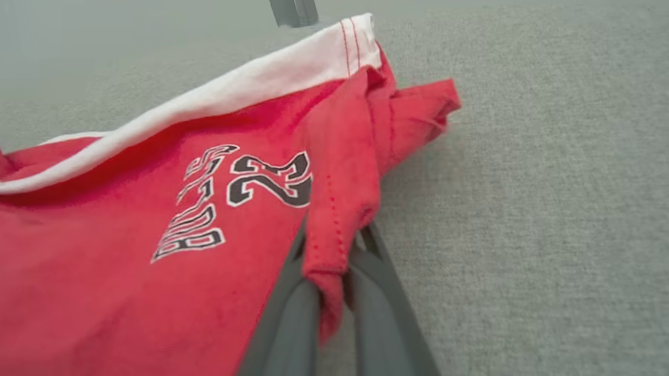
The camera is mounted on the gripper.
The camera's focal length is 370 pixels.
line length the garment at (72, 266) to the spot at pixel (213, 60):
206 millimetres
farther item, the garment at (72, 266) vs the spot at pixel (181, 1):
the spot at pixel (181, 1)
measured depth of the spot at pixel (213, 60):
283 millimetres
